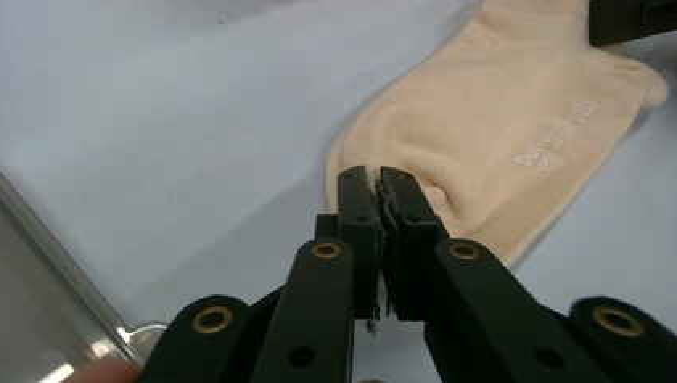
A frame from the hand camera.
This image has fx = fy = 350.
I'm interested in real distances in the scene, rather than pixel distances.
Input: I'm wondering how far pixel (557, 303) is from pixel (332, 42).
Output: I get 0.135 m.
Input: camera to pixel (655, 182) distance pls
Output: Approximately 0.155 m.
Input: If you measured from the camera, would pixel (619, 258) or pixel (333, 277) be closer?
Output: It's pixel (333, 277).
